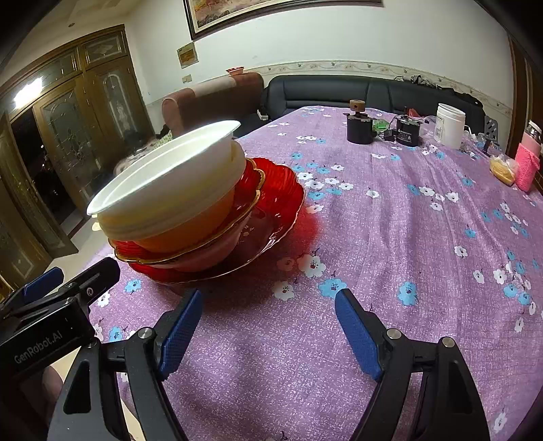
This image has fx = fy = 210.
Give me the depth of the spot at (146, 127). 252.9 centimetres
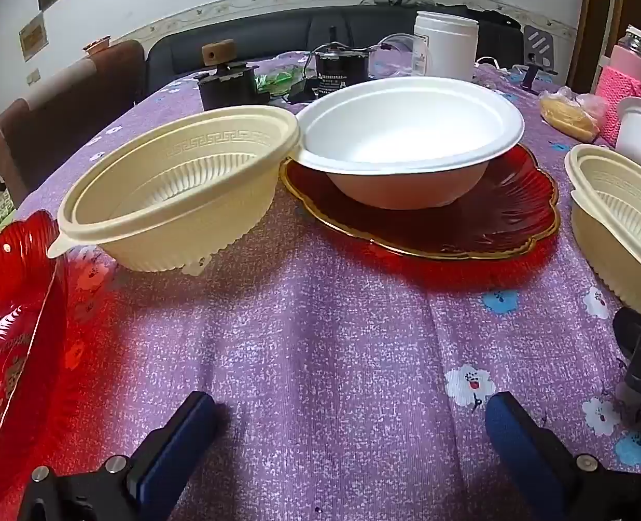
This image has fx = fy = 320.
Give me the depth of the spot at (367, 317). 13.2 centimetres
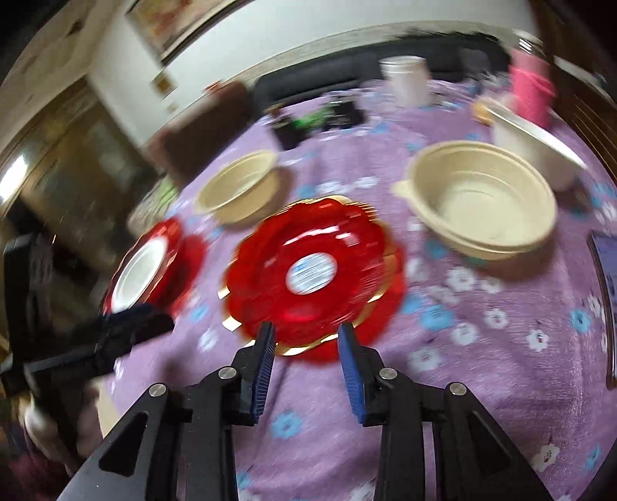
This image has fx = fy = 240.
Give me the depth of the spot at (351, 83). 109.7 centimetres
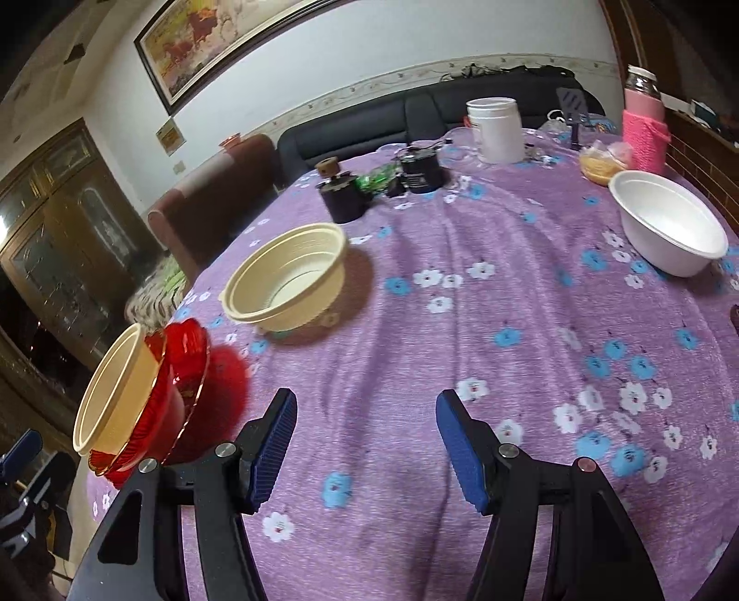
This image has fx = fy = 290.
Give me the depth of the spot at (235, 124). 152.6 centimetres
